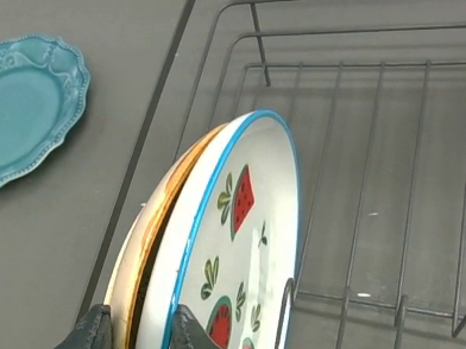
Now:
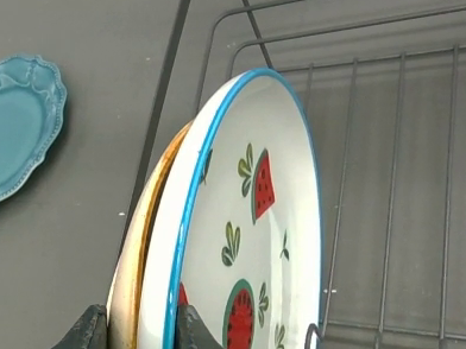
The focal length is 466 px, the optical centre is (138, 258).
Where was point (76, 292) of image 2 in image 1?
[91, 282]
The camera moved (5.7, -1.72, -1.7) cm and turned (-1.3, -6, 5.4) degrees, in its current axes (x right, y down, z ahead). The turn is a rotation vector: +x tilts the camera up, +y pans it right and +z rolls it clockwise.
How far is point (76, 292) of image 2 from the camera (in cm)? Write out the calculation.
In image 1: (91, 282)
Lens distortion: small
With the camera's turn undone = (91, 282) rotated by (1.3, 6, -5.4) degrees = (142, 273)
Parallax in x = 142 - 76 = 66 px
Pixels from centre = 142 - 138 = 4 px
Depth = (focal length · move right - pixels from centre · move ahead) / parallax = (466 · 5.7 - 4 · (-1.7)) / 66 = (2656.2 - (-6.8)) / 66 = 2663 / 66 = 40.3 cm
